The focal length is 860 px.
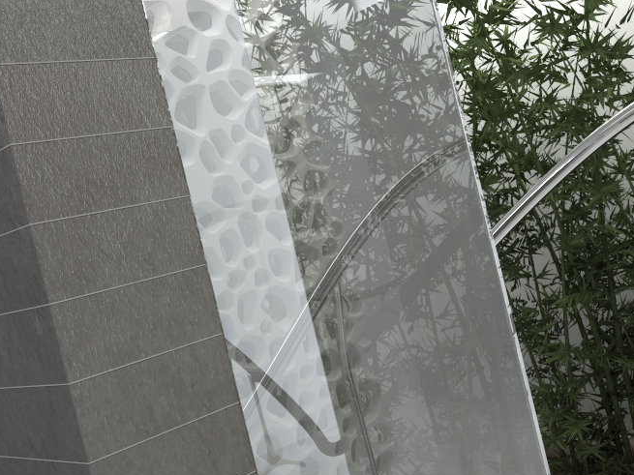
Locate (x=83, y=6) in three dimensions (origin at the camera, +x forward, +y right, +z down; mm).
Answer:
(1545, -413, -411)

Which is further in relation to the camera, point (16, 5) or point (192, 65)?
point (192, 65)

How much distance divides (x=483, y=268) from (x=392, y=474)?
1.95 feet

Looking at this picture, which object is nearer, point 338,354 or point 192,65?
point 192,65

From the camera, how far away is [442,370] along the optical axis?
2020 mm

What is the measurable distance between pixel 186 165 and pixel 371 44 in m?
0.63

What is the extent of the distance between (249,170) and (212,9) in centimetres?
33

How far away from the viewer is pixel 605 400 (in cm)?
487

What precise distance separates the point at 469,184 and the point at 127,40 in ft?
3.21

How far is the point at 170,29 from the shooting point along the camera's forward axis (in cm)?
166

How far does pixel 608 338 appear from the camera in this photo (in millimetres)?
4854

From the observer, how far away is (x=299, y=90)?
6.08 feet

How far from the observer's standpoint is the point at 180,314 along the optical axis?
1582 millimetres

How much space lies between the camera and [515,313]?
16.0 feet

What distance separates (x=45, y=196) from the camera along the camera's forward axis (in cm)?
145

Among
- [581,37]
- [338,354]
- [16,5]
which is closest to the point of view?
[16,5]

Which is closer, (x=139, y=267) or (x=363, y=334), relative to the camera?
(x=139, y=267)

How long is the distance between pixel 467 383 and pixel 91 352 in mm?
974

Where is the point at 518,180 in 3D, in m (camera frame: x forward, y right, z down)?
(4.96, 1.18, -0.33)

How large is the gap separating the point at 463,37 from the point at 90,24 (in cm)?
447

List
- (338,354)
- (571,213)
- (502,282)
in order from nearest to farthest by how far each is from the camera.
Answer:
(338,354) → (502,282) → (571,213)

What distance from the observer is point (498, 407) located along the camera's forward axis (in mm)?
2134

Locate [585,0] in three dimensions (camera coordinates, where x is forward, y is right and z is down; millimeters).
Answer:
(4002, 1280, -1134)
